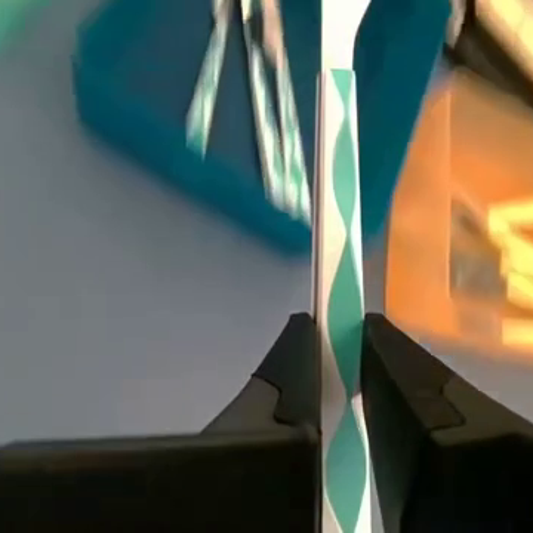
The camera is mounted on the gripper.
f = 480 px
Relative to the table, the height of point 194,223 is 0.0 cm.
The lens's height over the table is 27.1 cm.
